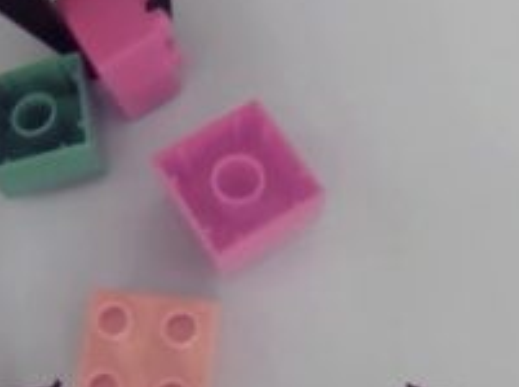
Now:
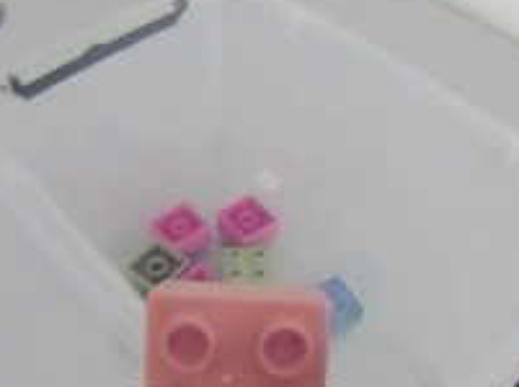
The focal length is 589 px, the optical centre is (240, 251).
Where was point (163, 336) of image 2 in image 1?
moved
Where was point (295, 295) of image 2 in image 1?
moved
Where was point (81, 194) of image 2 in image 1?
out of view
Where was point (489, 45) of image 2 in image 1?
out of view
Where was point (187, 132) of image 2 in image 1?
out of view
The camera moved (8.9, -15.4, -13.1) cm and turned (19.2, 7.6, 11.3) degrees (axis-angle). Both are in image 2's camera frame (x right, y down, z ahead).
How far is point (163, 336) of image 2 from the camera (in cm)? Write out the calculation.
Match in image 1: it moved, so can't triangulate
Estimated depth ≈ 9.2 cm
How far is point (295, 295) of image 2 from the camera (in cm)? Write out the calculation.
Match in image 1: it moved, so can't triangulate
Estimated depth ≈ 9.5 cm
